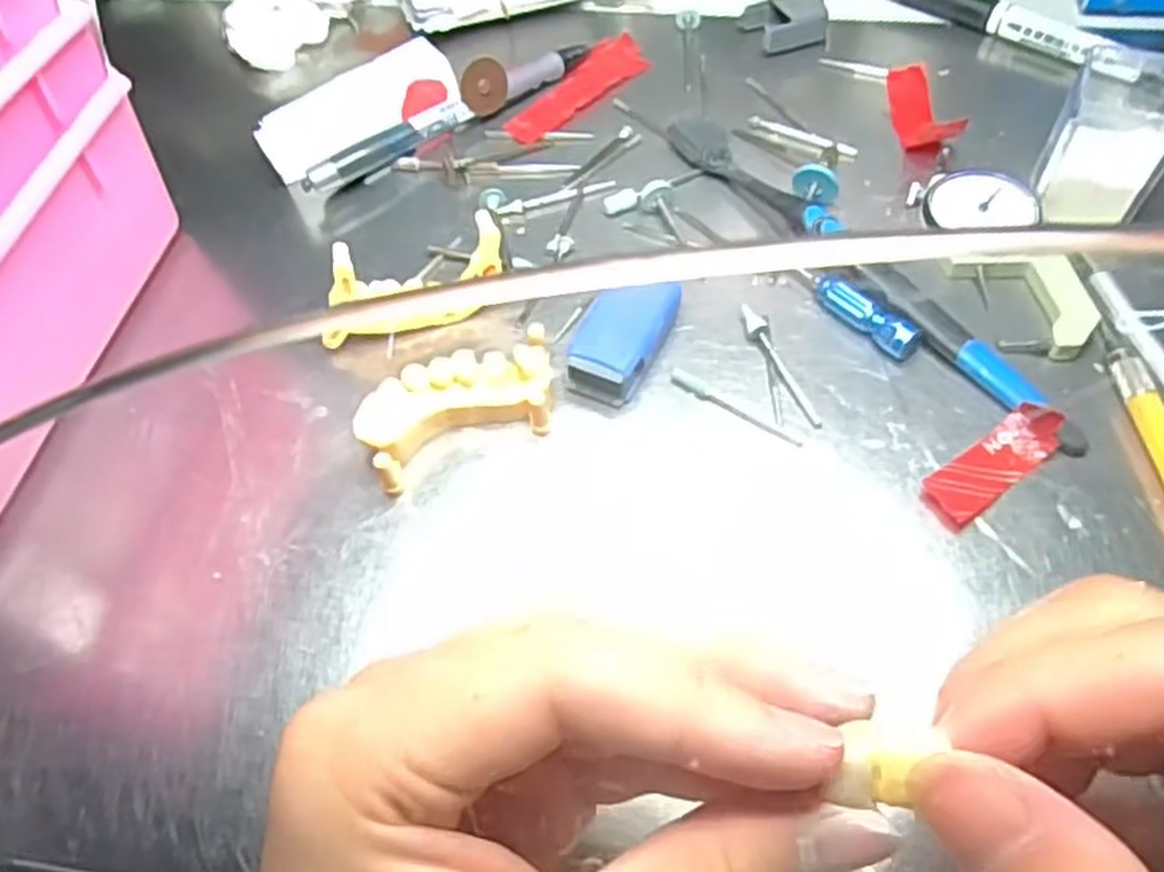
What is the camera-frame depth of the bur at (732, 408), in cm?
26.4
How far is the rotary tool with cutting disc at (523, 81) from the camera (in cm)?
35.4
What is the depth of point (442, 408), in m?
0.251
